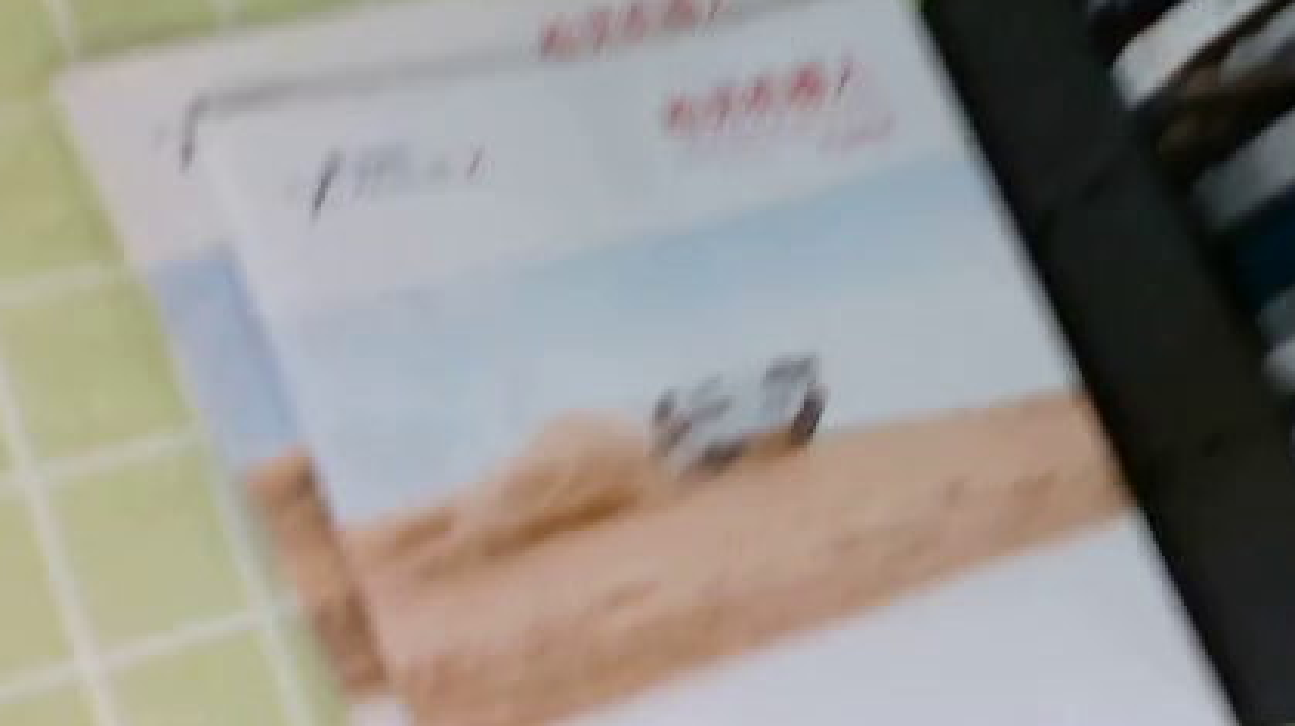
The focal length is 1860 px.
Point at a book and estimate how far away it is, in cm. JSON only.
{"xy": [764, 573], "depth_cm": 50.9}
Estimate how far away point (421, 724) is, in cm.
46.0
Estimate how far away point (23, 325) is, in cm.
45.9
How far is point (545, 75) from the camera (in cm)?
53.5
